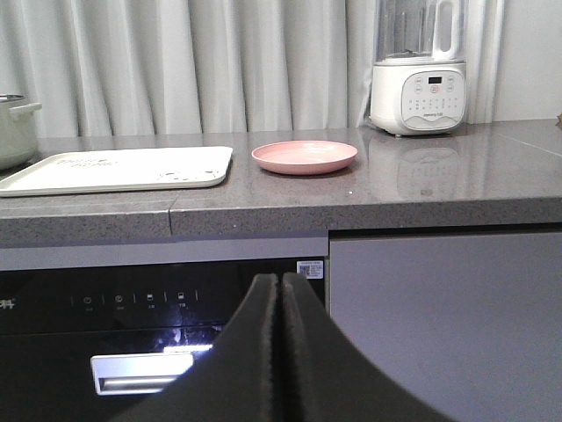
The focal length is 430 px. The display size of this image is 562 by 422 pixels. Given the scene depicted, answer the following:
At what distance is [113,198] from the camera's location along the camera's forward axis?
671 millimetres

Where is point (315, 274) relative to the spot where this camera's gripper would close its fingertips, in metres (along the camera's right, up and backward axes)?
(0.055, -0.085, -0.537)

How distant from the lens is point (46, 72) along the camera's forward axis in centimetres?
116.1

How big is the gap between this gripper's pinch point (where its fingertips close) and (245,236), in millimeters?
516

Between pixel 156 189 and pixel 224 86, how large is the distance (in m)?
0.561

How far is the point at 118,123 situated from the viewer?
1.222 meters

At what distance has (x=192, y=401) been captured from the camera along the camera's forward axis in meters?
0.062

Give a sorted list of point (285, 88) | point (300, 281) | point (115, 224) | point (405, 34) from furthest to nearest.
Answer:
point (285, 88)
point (405, 34)
point (115, 224)
point (300, 281)

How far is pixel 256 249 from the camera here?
2.105 ft

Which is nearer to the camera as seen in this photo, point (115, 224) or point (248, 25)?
point (115, 224)

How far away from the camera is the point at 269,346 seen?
0.082 metres

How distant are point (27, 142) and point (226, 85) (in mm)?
511

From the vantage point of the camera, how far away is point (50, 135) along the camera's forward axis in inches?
48.12

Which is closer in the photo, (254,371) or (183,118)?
(254,371)

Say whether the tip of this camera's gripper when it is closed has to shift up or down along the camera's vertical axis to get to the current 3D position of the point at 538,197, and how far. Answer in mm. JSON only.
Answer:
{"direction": "up", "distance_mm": 32}

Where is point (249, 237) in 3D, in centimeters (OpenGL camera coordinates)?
(-4.3, -5.7, -63.4)

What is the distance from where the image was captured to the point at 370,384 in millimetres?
69

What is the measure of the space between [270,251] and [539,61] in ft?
3.186

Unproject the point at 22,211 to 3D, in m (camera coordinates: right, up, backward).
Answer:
(-0.368, -0.018, -0.631)

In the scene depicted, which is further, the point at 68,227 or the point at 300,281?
the point at 68,227

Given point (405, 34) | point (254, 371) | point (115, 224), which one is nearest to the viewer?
point (254, 371)

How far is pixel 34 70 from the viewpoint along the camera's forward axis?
3.784 ft

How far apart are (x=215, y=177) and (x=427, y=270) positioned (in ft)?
1.198

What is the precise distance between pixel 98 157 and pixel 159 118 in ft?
1.091

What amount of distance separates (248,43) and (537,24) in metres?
0.747

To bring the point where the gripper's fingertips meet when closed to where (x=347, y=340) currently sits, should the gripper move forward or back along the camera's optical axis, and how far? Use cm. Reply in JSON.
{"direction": "back", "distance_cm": 3.5}

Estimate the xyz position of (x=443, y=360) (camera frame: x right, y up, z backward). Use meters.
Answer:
(0.263, -0.258, -0.704)
